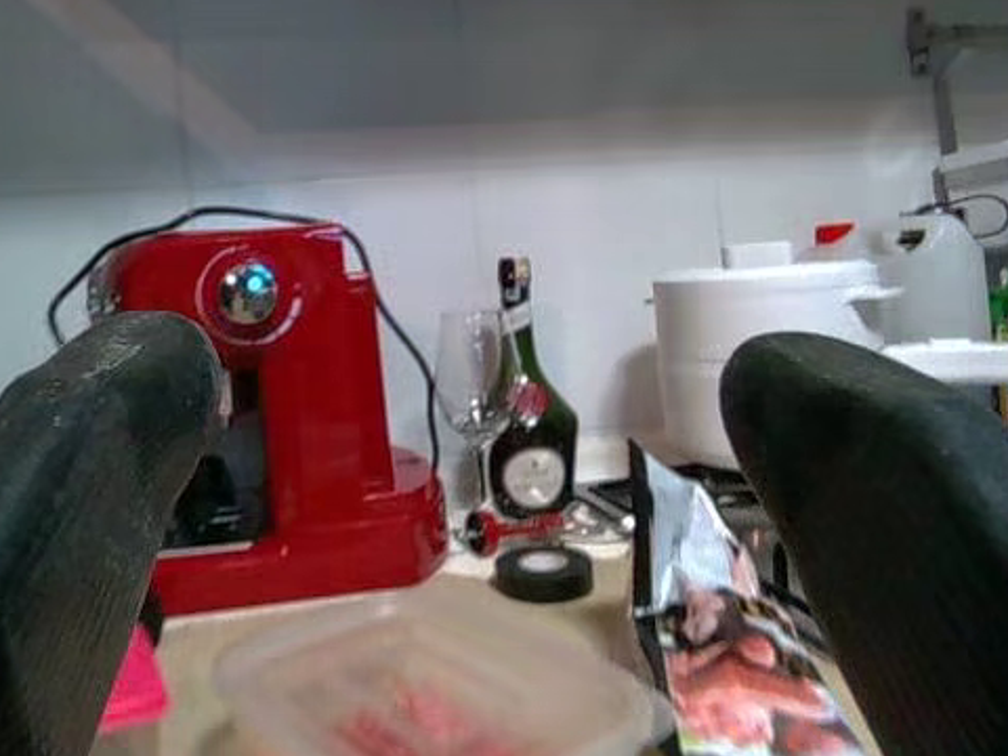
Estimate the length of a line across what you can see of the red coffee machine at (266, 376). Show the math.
Actual size ≈ 27.2 cm
Edges: (238, 232), (310, 595)
Size in the image = √((310 - 238)² + (595 - 232)²) = 370 px
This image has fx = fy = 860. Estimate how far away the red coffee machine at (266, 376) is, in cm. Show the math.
Distance from the camera = focal length × actual size / size in the image = 860 × 27.2 / 370 = 63.2 cm
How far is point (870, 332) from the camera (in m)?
0.71
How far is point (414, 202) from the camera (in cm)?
87.2
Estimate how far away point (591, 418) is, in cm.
90.5
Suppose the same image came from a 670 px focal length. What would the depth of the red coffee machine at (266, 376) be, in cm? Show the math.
Distance from the camera = focal length × actual size / size in the image = 670 × 27.2 / 370 = 49.3 cm
